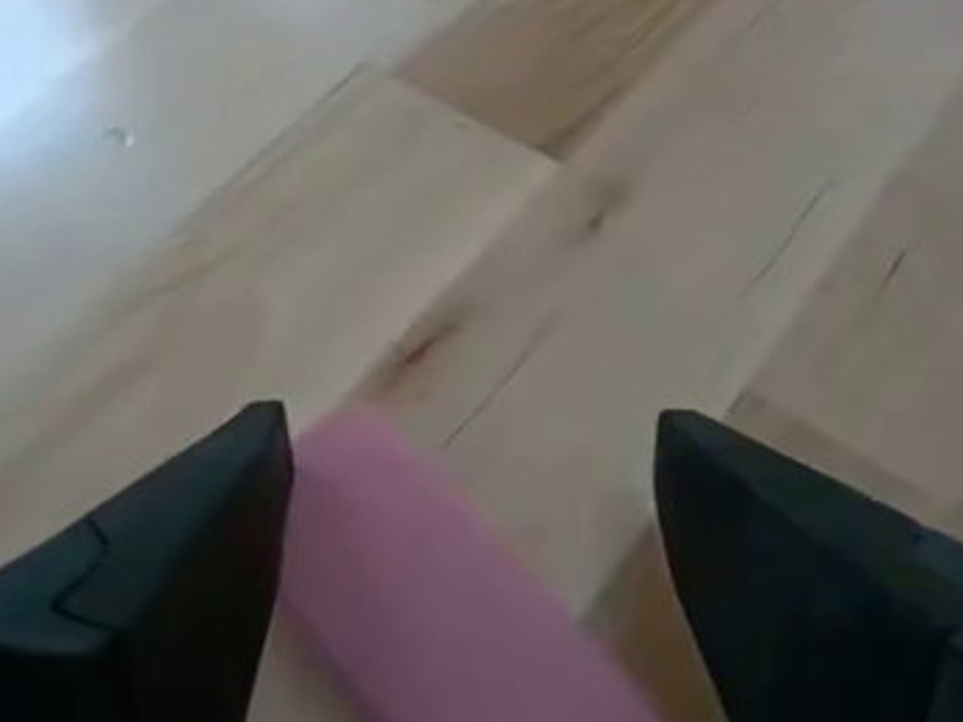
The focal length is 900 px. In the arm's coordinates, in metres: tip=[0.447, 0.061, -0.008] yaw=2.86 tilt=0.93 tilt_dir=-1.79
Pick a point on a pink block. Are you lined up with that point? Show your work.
Pink block: at (463, 637)
Spot straight below the gripper: (481, 454)
Error right in the picture ~ -0.003 m
Error up in the picture ~ -0.022 m
Picture right, in the arm's axes = (cos(yaw), sin(yaw)) = (cos(2.86), sin(2.86)) = (-0.961, 0.278)
Picture up, in the arm's axes = (-sin(yaw), cos(yaw)) = (-0.278, -0.961)
Move = error right * picture right + error up * picture up = -0.003 * (-0.961, 0.278) + (-0.022) * (-0.278, -0.961) = (0.009, 0.020) m
Target = tip + move = (0.447, 0.061) + (0.009, 0.020) = (0.456, 0.081) m
Length of the move = sqrt(0.009**2 + 0.020**2) = 0.022 m
Lined up (within 0.02 m)? 0.022 >= 0.02, so no
